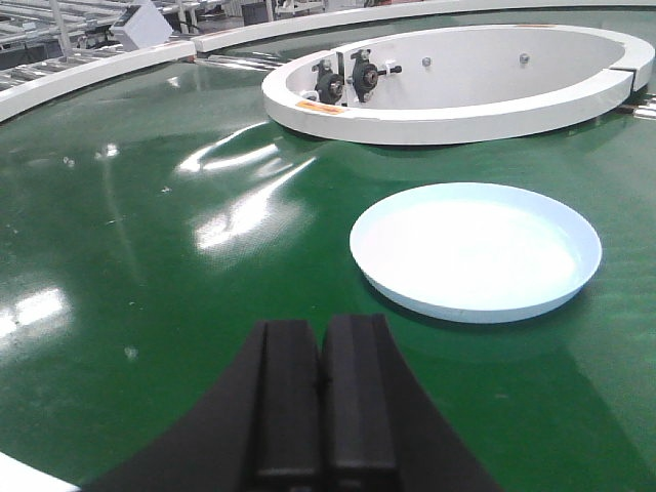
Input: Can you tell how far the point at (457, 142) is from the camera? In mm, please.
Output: Maybe 596 mm.
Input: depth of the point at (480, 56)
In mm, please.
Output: Maybe 1098 mm.
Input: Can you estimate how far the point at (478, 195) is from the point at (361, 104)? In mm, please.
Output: Somewhere around 680 mm.
